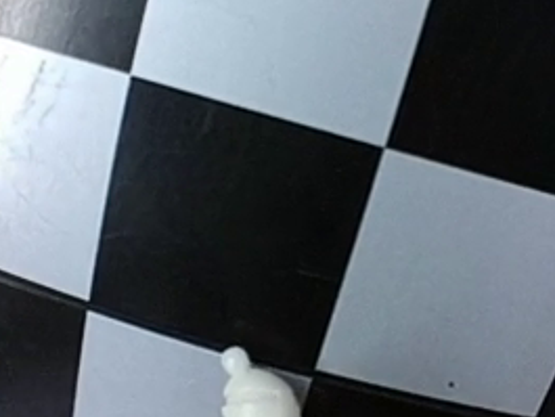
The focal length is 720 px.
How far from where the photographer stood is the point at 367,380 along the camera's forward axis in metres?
0.09

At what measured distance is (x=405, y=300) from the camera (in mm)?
90

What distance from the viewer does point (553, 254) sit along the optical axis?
0.280 feet

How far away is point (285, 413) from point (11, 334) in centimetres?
4.1

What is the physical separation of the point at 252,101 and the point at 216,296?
0.085ft

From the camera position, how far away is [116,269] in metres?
0.09

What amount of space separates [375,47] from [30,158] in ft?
0.15

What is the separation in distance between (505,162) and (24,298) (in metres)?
0.07

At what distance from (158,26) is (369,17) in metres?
0.03

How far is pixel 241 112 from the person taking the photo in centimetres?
8.4

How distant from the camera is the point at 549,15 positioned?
0.249ft

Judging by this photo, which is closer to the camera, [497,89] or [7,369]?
[497,89]

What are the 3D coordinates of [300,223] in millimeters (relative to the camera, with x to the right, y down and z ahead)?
(3, 2, 88)

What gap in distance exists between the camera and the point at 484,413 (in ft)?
0.31

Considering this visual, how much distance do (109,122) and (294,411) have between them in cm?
4.4

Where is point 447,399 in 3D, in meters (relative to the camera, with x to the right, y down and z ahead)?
(0.022, 0.026, 0.094)

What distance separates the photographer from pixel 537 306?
3.46 inches

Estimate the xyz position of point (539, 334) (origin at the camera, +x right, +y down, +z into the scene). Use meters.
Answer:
(0.034, 0.017, 0.089)

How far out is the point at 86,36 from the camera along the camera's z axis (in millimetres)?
84
